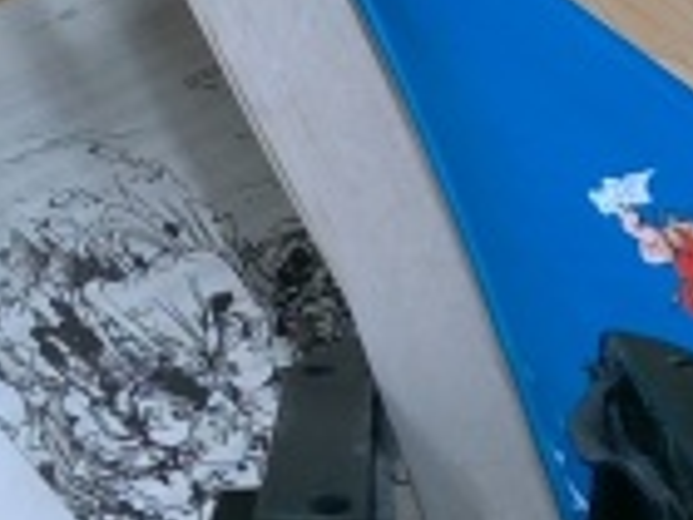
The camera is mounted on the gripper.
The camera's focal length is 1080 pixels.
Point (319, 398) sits 0.095 metres from the camera.
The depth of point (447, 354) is 0.094 metres.
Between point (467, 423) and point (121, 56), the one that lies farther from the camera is point (121, 56).
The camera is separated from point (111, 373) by 0.178 metres.
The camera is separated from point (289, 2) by 0.098 metres.
